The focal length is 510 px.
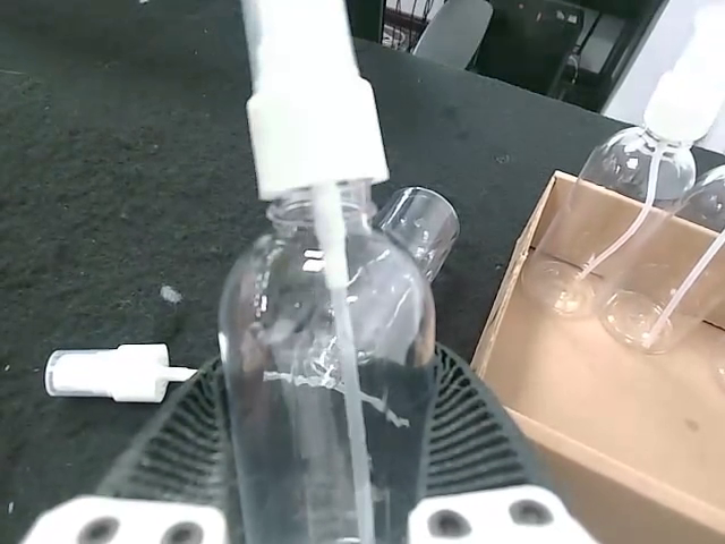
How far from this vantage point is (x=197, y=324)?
0.223 m

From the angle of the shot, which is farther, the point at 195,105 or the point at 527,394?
the point at 195,105

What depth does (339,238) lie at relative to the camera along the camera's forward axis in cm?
9.5

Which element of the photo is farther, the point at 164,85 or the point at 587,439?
the point at 164,85

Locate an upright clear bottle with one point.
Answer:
(329, 328)

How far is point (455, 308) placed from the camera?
252mm

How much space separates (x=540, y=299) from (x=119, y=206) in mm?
219

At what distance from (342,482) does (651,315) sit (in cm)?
21.8

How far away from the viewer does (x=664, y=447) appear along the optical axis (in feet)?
0.729

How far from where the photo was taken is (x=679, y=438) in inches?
8.86

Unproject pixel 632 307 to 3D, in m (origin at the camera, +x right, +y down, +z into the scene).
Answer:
(0.139, 0.021, 0.260)

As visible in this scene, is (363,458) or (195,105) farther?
(195,105)

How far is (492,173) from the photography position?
32.3 centimetres

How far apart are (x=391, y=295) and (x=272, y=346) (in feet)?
0.083

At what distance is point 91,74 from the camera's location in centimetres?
32.9

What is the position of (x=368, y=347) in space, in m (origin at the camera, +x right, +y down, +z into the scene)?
(0.002, 0.016, 0.099)

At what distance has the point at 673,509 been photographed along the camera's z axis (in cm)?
15.2

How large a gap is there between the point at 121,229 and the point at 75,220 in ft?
0.077
